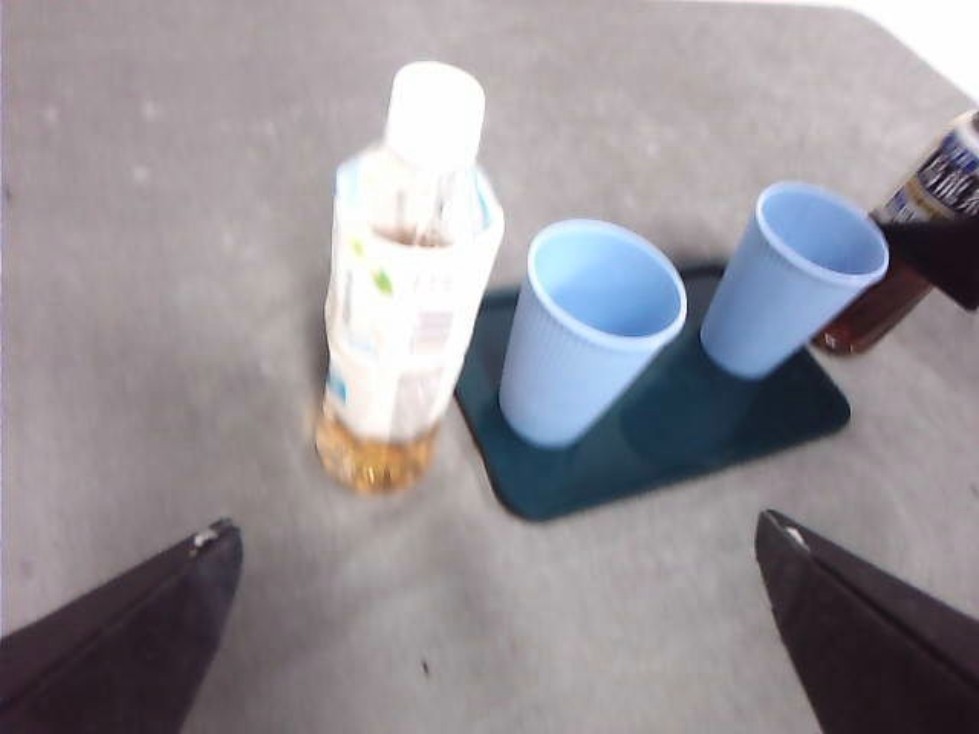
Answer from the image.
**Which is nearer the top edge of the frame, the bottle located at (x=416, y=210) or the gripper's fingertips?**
The bottle located at (x=416, y=210)

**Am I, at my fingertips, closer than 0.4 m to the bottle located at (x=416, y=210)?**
Yep

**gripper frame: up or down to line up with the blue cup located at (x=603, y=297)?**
down

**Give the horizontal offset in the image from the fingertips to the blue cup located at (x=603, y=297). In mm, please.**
right: 56

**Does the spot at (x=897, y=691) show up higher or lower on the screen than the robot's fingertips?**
Lower

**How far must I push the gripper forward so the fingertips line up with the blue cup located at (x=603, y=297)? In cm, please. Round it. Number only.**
27

